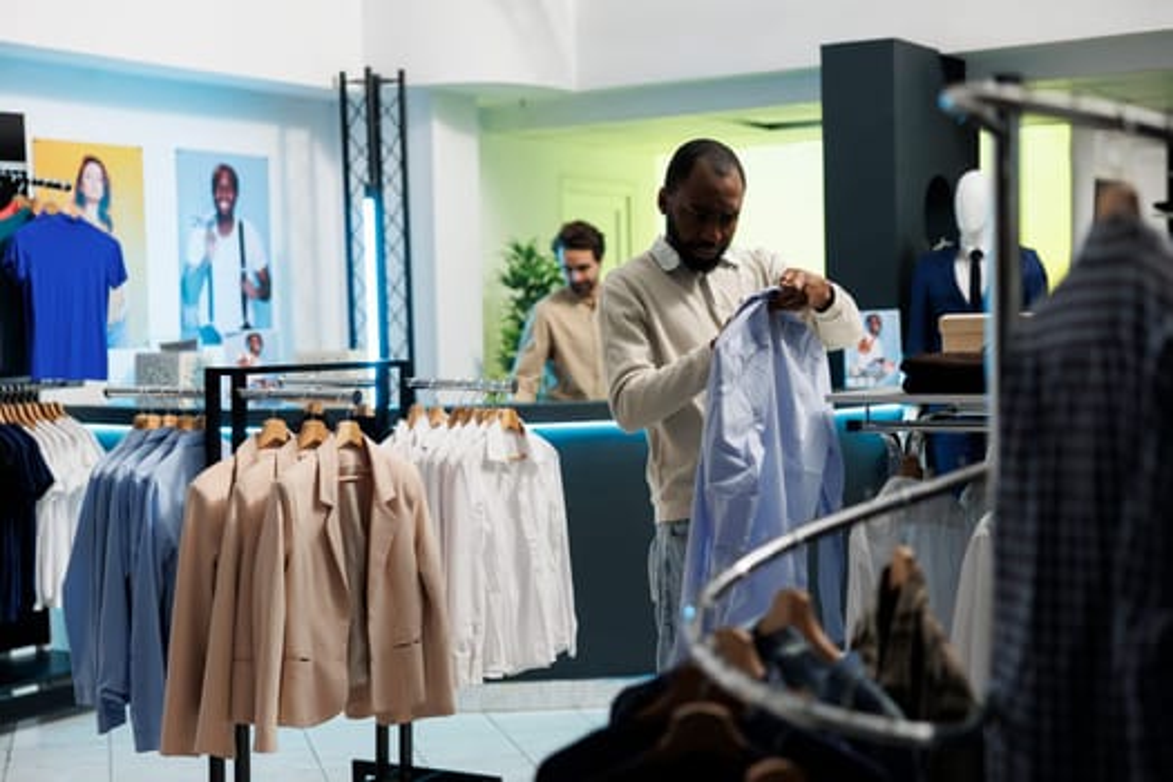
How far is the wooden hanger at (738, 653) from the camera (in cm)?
217.6
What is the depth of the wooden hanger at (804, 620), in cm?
232.6
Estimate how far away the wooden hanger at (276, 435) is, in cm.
460.5
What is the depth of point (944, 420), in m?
4.004
